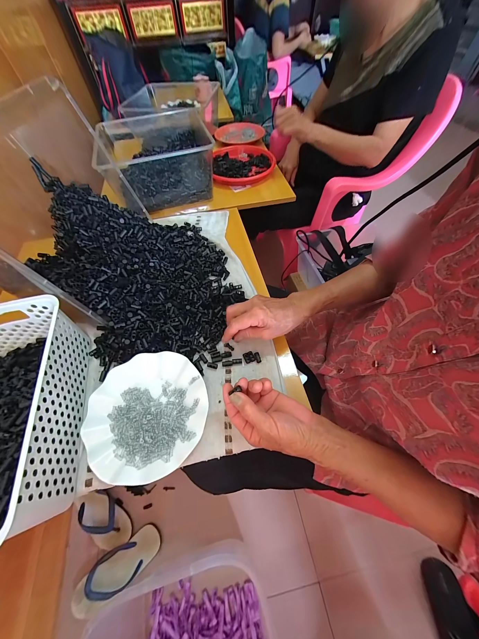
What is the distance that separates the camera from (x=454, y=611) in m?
0.531

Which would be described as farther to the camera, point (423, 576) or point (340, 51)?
point (340, 51)

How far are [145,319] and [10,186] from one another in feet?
1.103

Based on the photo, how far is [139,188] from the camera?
2.021 ft

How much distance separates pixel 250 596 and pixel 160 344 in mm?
713

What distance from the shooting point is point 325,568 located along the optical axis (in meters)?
0.608

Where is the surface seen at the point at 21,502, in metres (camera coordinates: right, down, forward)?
(-0.223, 0.187, 0.226)

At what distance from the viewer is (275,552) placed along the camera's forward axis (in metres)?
0.662

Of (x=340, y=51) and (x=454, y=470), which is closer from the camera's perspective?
(x=454, y=470)

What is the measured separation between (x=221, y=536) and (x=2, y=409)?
27.94 inches

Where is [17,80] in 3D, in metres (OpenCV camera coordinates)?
(-0.817, -0.880, 0.811)

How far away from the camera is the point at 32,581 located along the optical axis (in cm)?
53.4

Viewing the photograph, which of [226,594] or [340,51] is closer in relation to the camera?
[226,594]

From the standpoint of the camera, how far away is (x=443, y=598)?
54.6 centimetres

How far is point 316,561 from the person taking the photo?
622 millimetres

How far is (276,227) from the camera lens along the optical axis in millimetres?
830

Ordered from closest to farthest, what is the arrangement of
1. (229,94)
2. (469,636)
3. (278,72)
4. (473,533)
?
(473,533)
(469,636)
(229,94)
(278,72)

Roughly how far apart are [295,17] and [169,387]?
2.666 metres

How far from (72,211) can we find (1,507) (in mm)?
488

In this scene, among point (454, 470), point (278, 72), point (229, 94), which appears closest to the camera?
point (454, 470)

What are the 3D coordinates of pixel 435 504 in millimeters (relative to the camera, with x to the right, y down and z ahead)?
(217, 204, 243)

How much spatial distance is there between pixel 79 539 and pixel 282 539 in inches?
24.21

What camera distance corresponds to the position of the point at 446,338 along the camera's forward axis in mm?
214
